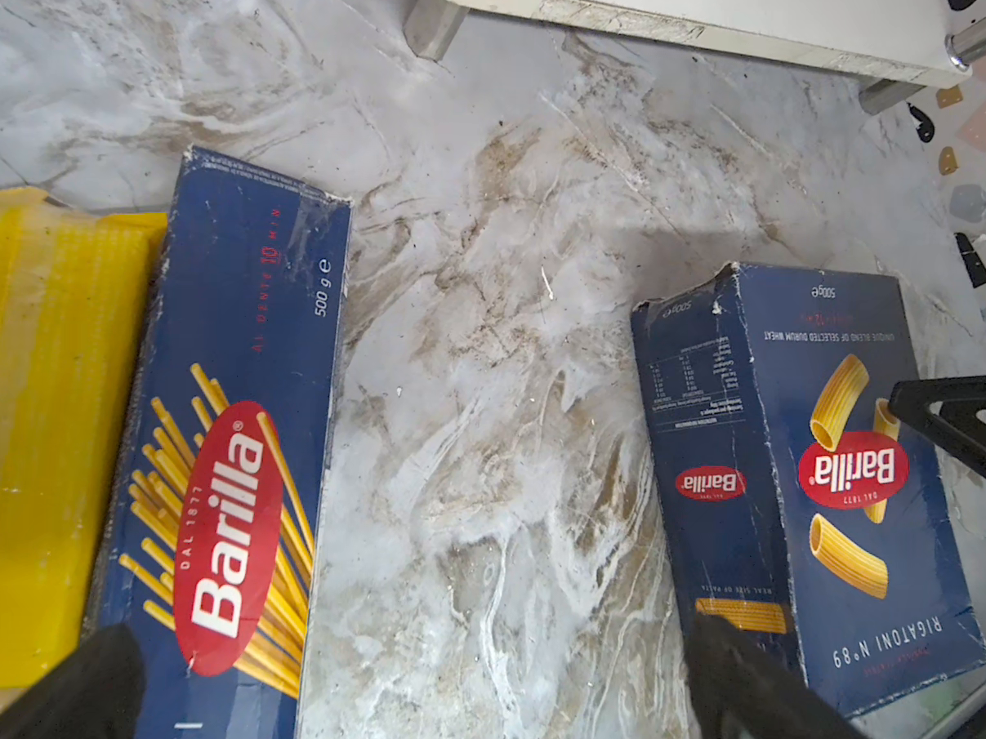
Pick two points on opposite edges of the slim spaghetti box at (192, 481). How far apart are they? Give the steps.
True size ~ 6.9 cm
Edge pixels: (118, 473), (320, 496)
Size in pixels = sqrt((320 - 118)**2 + (496 - 473)**2) = 203 px
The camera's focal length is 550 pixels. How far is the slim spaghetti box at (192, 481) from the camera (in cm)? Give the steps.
Distance = focal length * true size / size in pixels = 550 * 6.9 / 203 = 18.7 cm
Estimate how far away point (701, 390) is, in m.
0.28
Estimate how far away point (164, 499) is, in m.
0.18
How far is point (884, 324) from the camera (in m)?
0.31
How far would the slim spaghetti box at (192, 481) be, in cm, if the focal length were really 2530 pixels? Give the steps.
Distance = focal length * true size / size in pixels = 2530 * 6.9 / 203 = 86.0 cm
